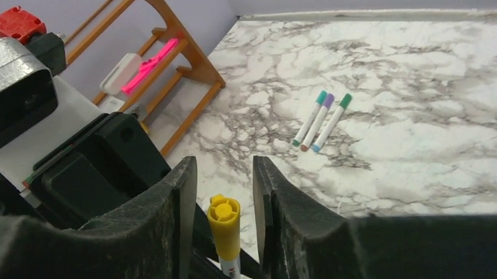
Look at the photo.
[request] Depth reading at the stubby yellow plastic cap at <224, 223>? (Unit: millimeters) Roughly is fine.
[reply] 117mm
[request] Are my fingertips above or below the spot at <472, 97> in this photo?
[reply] below
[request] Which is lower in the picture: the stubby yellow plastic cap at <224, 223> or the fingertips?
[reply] the stubby yellow plastic cap at <224, 223>
